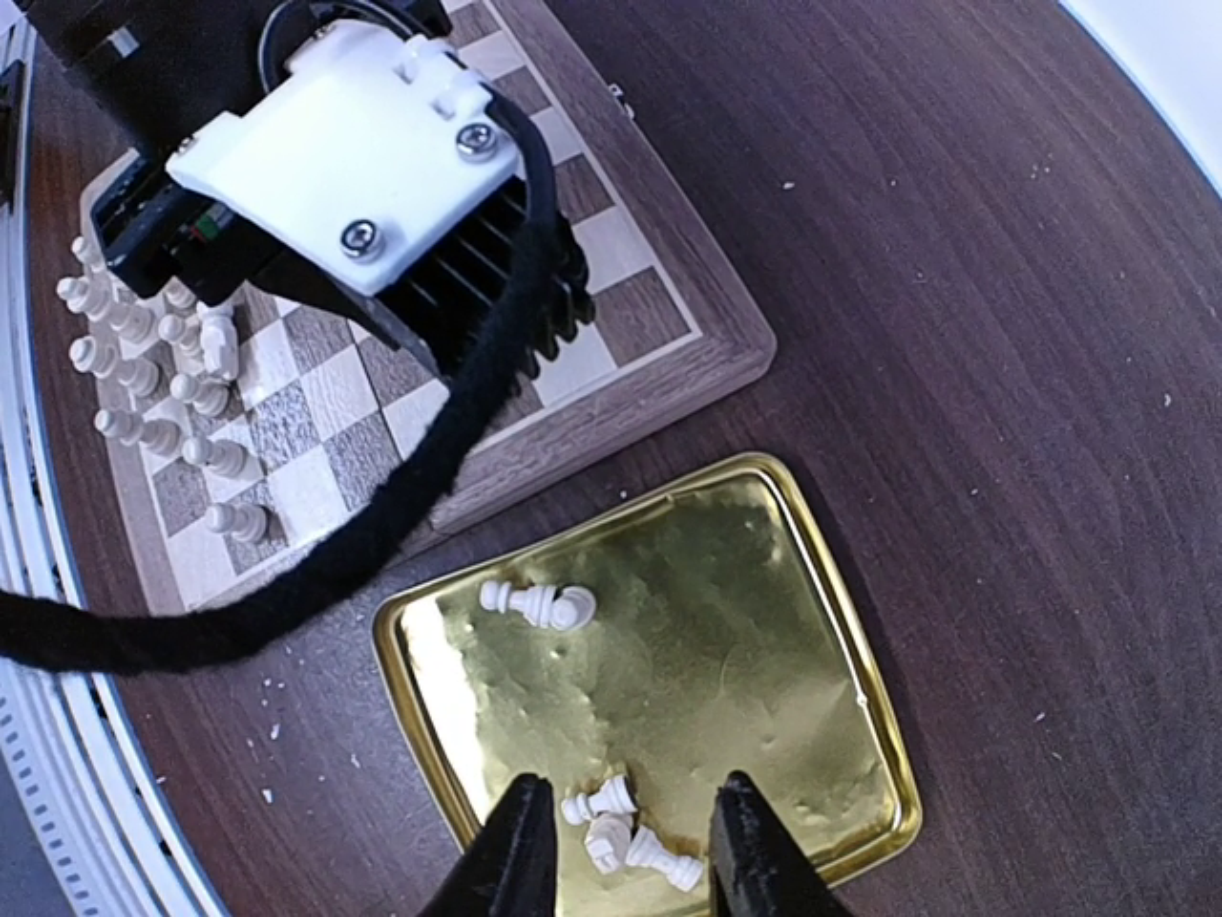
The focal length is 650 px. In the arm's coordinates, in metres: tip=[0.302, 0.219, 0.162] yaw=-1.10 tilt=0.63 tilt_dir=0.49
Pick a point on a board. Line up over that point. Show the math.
Board: at (333, 405)
Where the gripper would land: (638, 680)
Gap right in the image ≈ -0.117 m
Gap up in the image ≈ 0.105 m
Image right, in the arm's axes = (cos(yaw), sin(yaw)) = (cos(-1.10), sin(-1.10)) = (0.454, -0.891)
Image up, in the arm's axes = (-sin(yaw), cos(yaw)) = (0.891, 0.454)
Move = gap right × image right + gap up × image up = -0.117 × (0.454, -0.891) + 0.105 × (0.891, 0.454) = (0.040, 0.152) m
New position = tip + move = (0.302, 0.219) + (0.040, 0.152) = (0.342, 0.371) m
Length of the move = √(0.040² + 0.152²) = 0.157 m
Already lined up (within 0.02 m)? 0.157 ≥ 0.02, so no
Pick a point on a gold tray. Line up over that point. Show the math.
Gold tray: at (722, 660)
Where the gripper would land: (638, 680)
Gap right in the image ≈ 0.033 m
Gap up in the image ≈ 0.007 m
Image right, in the arm's axes = (cos(yaw), sin(yaw)) = (cos(-1.10), sin(-1.10)) = (0.454, -0.891)
Image up, in the arm's axes = (-sin(yaw), cos(yaw)) = (0.891, 0.454)
Move = gap right × image right + gap up × image up = 0.033 × (0.454, -0.891) + 0.007 × (0.891, 0.454) = (0.021, -0.026) m
New position = tip + move = (0.302, 0.219) + (0.021, -0.026) = (0.323, 0.193) m
Length of the move = √(0.021² + (-0.026)²) = 0.033 m
Already lined up (within 0.02 m)? 0.033 ≥ 0.02, so no
